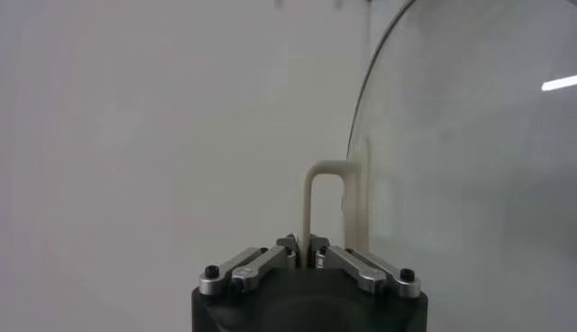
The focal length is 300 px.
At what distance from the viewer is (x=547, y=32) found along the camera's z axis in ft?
0.701
